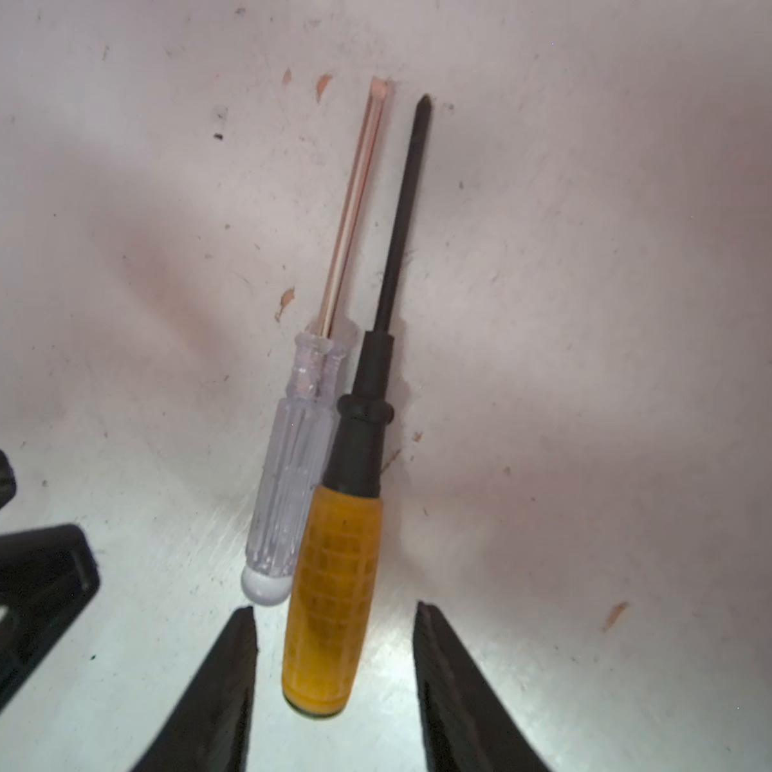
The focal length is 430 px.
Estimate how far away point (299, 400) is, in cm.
13.1
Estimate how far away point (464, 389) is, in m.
0.122
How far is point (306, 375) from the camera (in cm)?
13.2
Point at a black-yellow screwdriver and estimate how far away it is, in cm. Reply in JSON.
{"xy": [337, 564], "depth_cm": 11.1}
